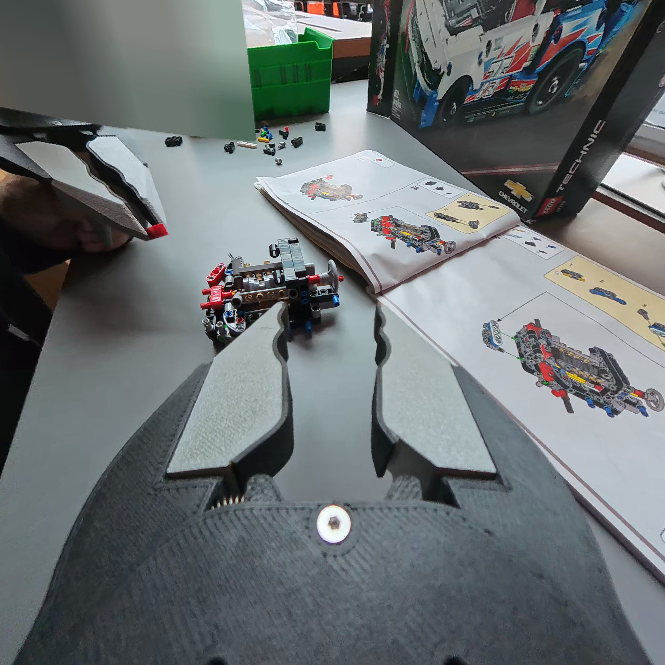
Which has the larger depth value, the assembly located at (269, 287) or the green bin located at (291, 82)?
The green bin

Report the depth value at the red beam located at (157, 231).
7.6 inches

Checking: how far is point (139, 216) from the red beam located at (157, 231)?
2.1 inches

Please report the distance between the lens and the open instruction manual located at (396, 223).
11.2 inches

What's the distance from my viewpoint to point (371, 495)?
6.0 inches

